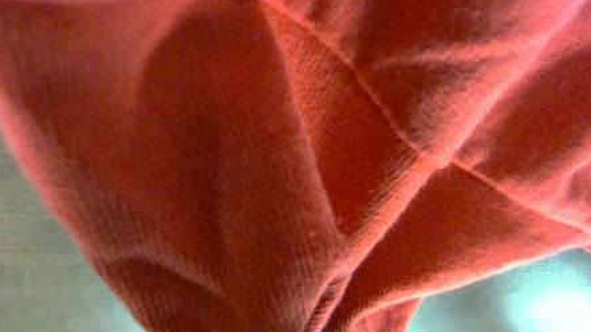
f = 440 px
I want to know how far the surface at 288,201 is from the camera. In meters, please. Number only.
0.083
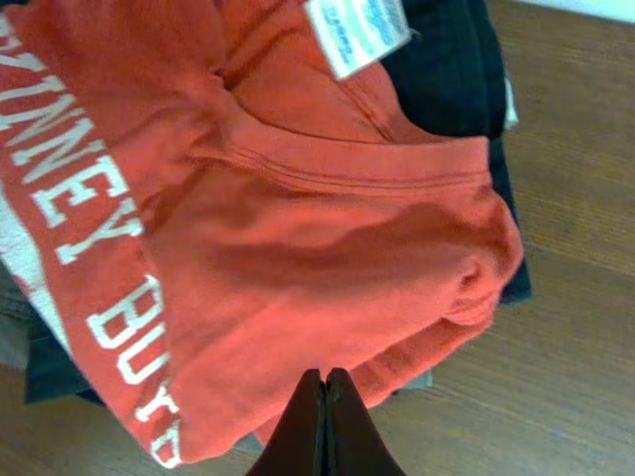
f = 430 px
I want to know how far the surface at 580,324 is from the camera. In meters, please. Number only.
0.253
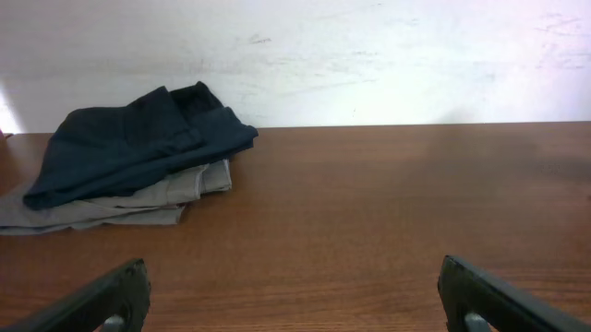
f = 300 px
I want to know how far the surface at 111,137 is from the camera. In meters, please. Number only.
0.486
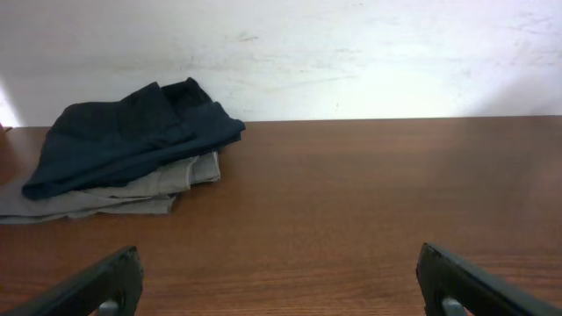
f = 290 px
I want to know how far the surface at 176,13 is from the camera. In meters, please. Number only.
0.523
